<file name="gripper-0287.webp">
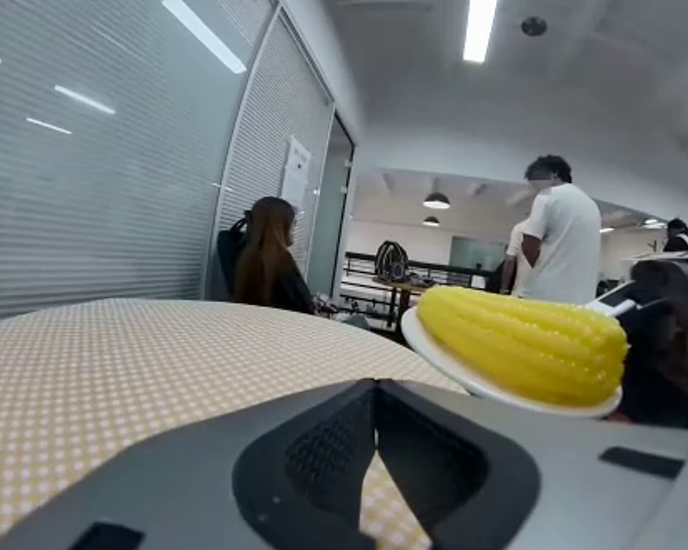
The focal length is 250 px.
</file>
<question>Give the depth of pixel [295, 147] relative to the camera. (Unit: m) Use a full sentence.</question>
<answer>Seen from the camera, pixel [295, 147] lies at a depth of 1.62 m.</answer>
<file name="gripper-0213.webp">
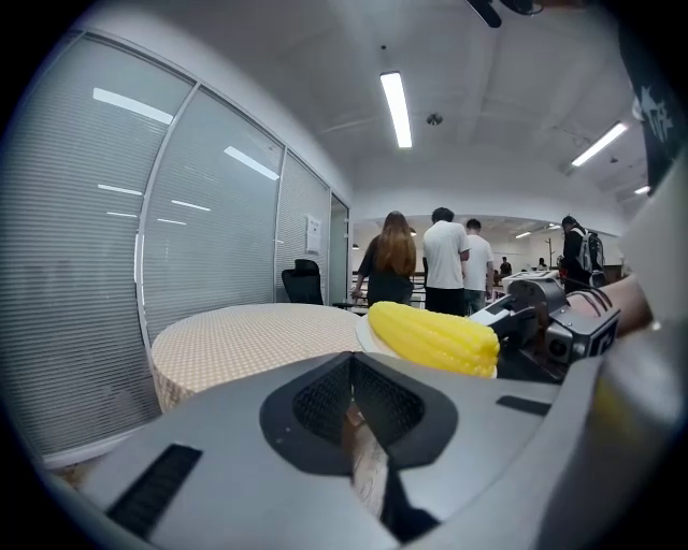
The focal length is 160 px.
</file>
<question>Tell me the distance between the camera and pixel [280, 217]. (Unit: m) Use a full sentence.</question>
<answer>Measured from the camera, pixel [280, 217] is 1.55 m away.</answer>
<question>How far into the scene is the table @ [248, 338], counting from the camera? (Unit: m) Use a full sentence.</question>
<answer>The distance from the camera to the table @ [248, 338] comes out to 0.56 m.</answer>
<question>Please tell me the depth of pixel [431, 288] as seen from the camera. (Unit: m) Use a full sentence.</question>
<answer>Pixel [431, 288] has a depth from the camera of 1.49 m.</answer>
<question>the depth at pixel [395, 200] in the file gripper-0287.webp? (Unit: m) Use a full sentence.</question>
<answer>Pixel [395, 200] in the file gripper-0287.webp has a depth from the camera of 3.79 m.</answer>
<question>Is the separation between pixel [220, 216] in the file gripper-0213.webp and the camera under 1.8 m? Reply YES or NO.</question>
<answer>YES</answer>
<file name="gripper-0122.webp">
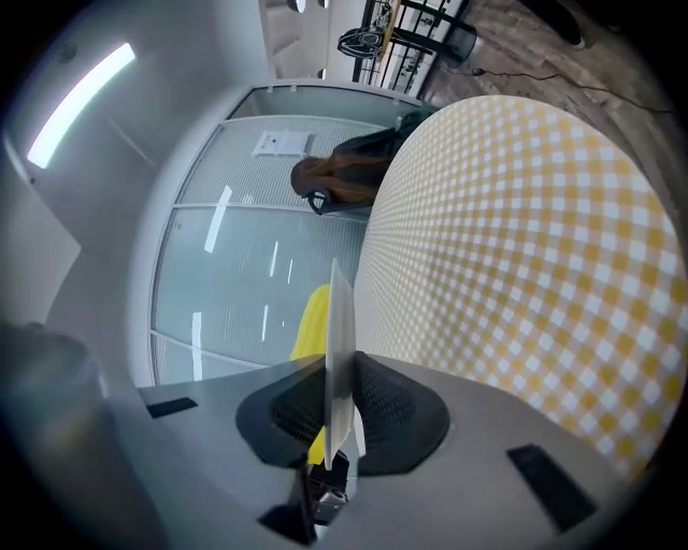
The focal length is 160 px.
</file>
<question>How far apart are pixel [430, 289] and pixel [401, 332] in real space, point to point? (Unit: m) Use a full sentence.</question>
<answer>A string stretched from pixel [430, 289] to pixel [401, 332] would measure 0.12 m.</answer>
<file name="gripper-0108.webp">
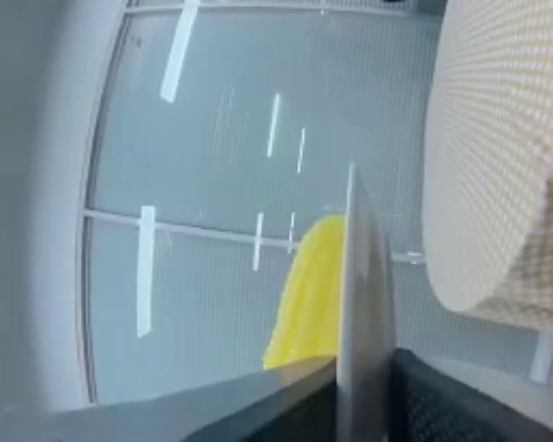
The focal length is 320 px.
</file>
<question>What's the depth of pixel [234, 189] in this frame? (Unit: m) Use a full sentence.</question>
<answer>The distance from the camera to pixel [234, 189] comes out to 1.45 m.</answer>
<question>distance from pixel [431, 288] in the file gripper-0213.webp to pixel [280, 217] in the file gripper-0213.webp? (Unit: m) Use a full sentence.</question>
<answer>Measured point to point, pixel [431, 288] in the file gripper-0213.webp and pixel [280, 217] in the file gripper-0213.webp are 1.67 m apart.</answer>
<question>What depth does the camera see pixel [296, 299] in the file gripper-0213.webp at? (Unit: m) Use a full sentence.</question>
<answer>From where the picture was taken, pixel [296, 299] in the file gripper-0213.webp is about 1.51 m away.</answer>
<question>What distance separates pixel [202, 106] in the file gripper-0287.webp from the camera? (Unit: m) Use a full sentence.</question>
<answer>Pixel [202, 106] in the file gripper-0287.webp sits 0.86 m from the camera.</answer>
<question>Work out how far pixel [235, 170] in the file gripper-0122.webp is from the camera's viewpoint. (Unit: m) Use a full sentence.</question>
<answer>The scene depth at pixel [235, 170] in the file gripper-0122.webp is 1.06 m.</answer>
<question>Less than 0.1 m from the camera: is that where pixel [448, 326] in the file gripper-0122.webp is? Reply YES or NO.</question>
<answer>NO</answer>
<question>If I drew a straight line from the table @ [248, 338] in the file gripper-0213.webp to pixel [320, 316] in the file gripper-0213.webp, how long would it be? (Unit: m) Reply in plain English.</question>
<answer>Straight-line distance, the table @ [248, 338] in the file gripper-0213.webp to pixel [320, 316] in the file gripper-0213.webp: 0.41 m.</answer>
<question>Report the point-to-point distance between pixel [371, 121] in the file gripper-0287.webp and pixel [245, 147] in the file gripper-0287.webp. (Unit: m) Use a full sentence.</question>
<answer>Between pixel [371, 121] in the file gripper-0287.webp and pixel [245, 147] in the file gripper-0287.webp, the distance is 2.31 m.</answer>
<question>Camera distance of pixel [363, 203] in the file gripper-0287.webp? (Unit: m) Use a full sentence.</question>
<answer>The estimated depth of pixel [363, 203] in the file gripper-0287.webp from the camera is 3.90 m.</answer>
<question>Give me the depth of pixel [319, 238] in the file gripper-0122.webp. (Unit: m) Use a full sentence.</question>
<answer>Looking through the camera, pixel [319, 238] in the file gripper-0122.webp is about 1.06 m away.</answer>
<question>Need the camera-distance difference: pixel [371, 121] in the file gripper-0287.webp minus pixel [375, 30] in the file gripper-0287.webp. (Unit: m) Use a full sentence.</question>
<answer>The extra depth of pixel [371, 121] in the file gripper-0287.webp over pixel [375, 30] in the file gripper-0287.webp is 0.83 m.</answer>
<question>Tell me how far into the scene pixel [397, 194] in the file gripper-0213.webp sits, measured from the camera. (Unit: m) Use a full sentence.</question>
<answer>Pixel [397, 194] in the file gripper-0213.webp appears at a camera distance of 2.97 m.</answer>
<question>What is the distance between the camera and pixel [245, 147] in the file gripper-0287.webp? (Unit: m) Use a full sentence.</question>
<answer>The scene depth at pixel [245, 147] in the file gripper-0287.webp is 1.18 m.</answer>
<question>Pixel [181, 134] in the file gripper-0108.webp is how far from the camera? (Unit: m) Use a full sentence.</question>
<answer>The distance from the camera to pixel [181, 134] in the file gripper-0108.webp is 1.53 m.</answer>
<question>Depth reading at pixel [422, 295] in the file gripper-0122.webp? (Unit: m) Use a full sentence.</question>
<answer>Looking through the camera, pixel [422, 295] in the file gripper-0122.webp is about 0.25 m away.</answer>
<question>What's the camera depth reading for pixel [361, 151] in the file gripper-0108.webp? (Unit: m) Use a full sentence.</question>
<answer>The range from the camera to pixel [361, 151] in the file gripper-0108.webp is 1.29 m.</answer>
